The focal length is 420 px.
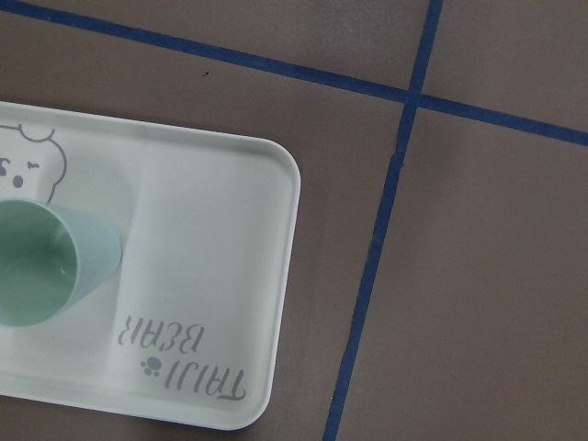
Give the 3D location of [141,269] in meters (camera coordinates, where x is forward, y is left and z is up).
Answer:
(0.329, 0.119, -0.039)

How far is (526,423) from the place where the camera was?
0.330 m

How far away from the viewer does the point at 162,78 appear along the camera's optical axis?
32.7 centimetres

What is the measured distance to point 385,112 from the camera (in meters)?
0.326

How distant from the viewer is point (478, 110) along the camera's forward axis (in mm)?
325

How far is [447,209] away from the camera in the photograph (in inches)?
12.87

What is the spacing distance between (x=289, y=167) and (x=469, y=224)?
14.5cm

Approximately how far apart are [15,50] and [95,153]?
10.2 cm

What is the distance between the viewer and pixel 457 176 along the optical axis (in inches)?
12.85

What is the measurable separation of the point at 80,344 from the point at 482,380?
315mm

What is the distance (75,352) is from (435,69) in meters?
0.354

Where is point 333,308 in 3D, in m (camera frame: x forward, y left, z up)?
(0.329, -0.029, -0.069)

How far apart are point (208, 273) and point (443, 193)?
192 millimetres

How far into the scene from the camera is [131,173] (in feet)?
1.075

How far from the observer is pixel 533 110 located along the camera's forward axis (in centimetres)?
32.5

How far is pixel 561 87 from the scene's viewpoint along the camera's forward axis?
1.064 feet

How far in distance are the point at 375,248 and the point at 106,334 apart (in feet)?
0.721

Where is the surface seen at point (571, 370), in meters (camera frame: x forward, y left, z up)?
(0.329, -0.216, -0.118)
